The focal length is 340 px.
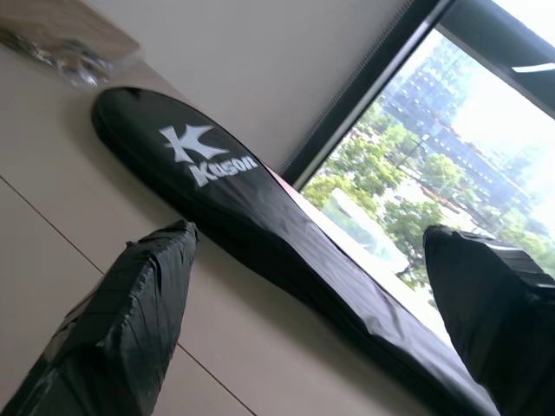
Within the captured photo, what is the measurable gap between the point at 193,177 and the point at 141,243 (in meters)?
0.259

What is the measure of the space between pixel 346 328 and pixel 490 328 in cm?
27.7

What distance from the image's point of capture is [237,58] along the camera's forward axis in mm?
825

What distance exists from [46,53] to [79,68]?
0.119ft

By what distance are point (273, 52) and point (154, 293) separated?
2.918ft

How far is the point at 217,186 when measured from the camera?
0.340 m

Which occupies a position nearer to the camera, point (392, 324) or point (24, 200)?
point (24, 200)

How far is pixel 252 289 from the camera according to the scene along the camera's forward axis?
0.311m

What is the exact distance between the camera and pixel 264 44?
0.832m

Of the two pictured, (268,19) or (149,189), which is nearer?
(149,189)

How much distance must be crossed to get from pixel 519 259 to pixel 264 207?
294 mm

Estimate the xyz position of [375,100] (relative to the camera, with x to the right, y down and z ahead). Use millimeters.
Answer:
(373, -387, 1236)

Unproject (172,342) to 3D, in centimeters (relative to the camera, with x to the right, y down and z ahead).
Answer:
(-2.4, 3.3, 8.2)

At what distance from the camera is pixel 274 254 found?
0.332 metres

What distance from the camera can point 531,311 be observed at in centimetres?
6.1

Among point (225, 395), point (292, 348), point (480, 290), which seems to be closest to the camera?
point (480, 290)

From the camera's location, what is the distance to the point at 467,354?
7.9cm

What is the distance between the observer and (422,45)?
3.742 ft

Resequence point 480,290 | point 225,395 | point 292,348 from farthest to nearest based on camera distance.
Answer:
point 292,348
point 225,395
point 480,290

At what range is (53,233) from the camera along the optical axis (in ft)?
0.771

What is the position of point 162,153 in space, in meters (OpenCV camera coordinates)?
(-0.105, -0.051, 0.326)

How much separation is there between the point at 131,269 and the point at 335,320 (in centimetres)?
29.8

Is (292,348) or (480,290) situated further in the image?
(292,348)
